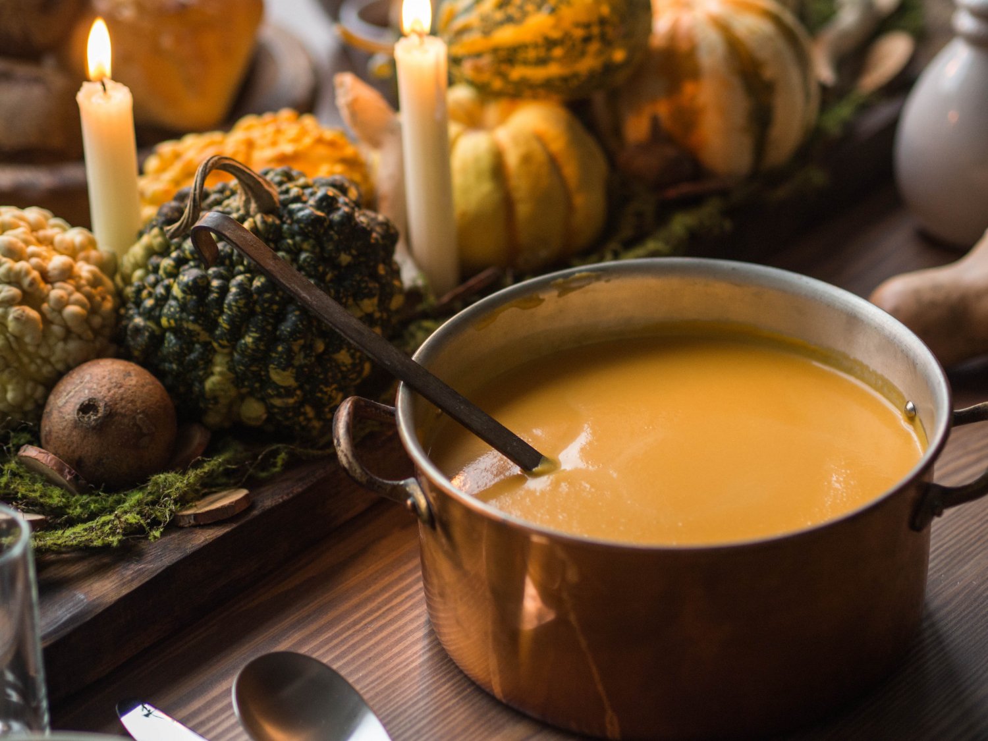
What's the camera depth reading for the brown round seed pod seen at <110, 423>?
25.6 inches
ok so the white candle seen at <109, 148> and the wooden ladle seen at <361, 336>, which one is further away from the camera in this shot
The white candle
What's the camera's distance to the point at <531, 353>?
26.9 inches
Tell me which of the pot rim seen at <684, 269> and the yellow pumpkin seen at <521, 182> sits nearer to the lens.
The pot rim
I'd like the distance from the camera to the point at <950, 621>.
24.4 inches
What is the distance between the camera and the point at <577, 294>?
26.5 inches
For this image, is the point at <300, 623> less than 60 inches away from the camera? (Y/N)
Y
